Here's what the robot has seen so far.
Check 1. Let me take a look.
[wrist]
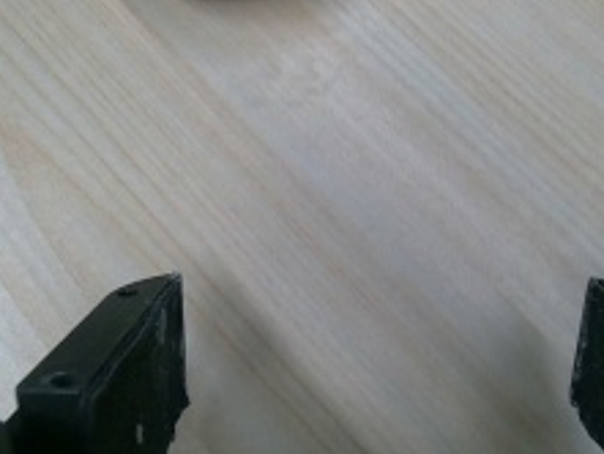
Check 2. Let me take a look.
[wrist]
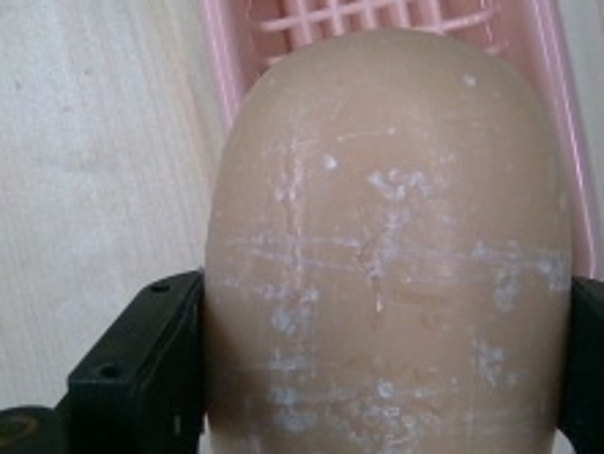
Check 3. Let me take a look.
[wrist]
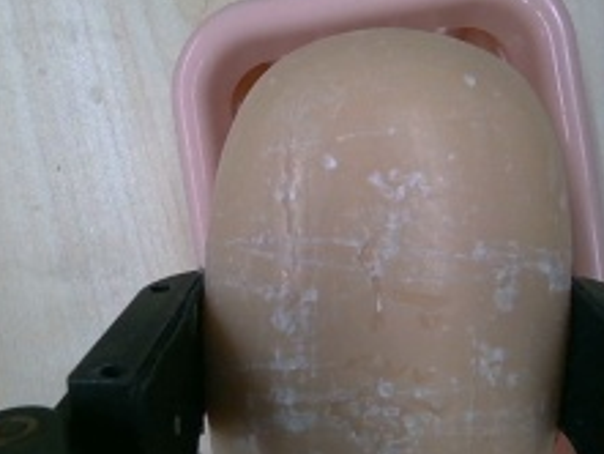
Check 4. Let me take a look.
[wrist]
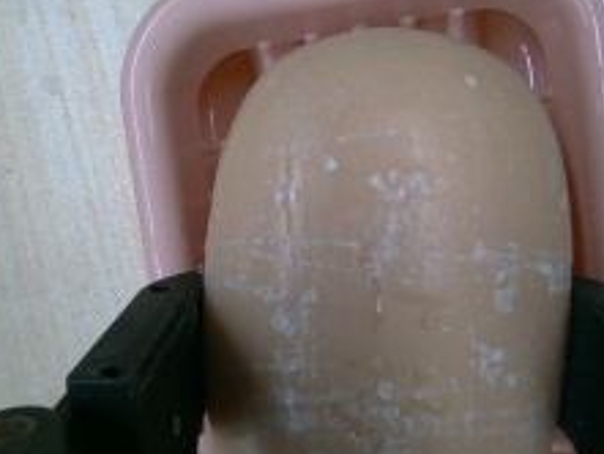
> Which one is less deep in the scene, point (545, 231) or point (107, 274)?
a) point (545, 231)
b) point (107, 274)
a) point (545, 231)
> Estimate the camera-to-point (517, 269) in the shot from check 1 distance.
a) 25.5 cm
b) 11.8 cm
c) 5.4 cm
b) 11.8 cm
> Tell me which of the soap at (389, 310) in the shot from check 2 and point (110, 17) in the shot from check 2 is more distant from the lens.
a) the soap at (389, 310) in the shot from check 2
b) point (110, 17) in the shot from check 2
b) point (110, 17) in the shot from check 2
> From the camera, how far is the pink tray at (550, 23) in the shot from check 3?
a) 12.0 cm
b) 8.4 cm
a) 12.0 cm
